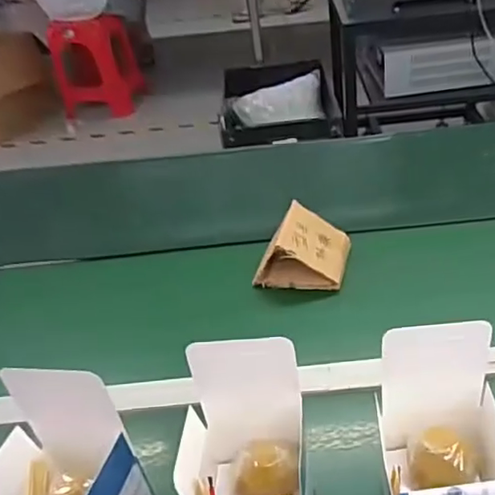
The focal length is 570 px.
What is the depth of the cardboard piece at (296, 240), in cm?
73.8
